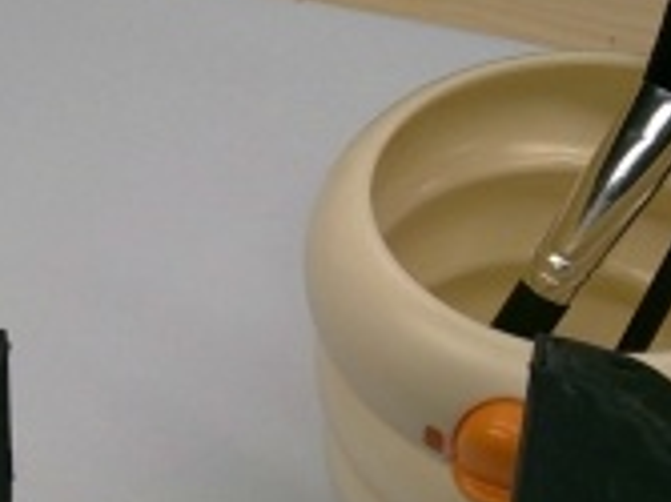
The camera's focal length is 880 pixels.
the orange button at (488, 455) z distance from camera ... 14 cm
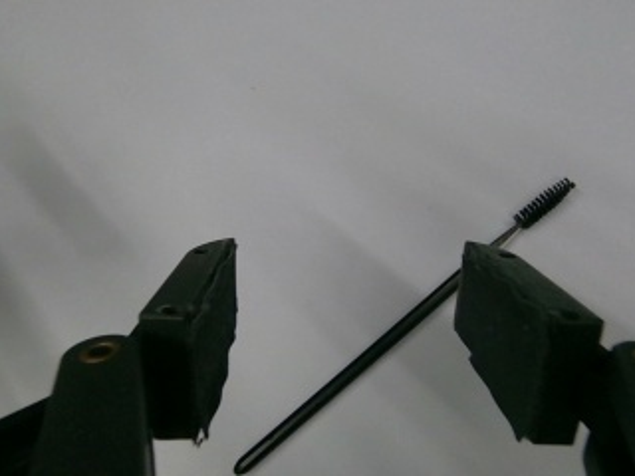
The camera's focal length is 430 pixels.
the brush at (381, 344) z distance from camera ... 17 cm
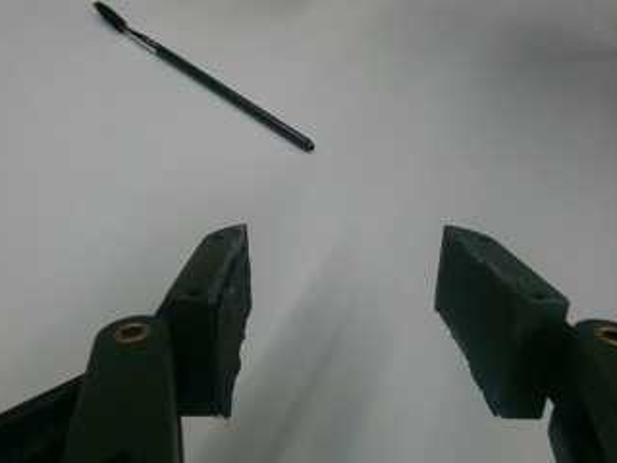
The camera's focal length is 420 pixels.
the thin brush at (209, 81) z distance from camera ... 24 cm
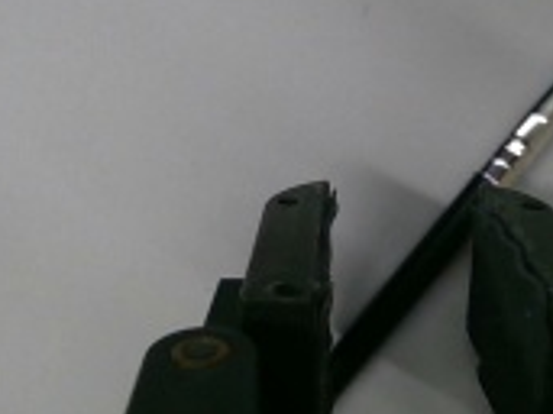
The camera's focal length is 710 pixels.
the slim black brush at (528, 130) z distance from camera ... 11 cm
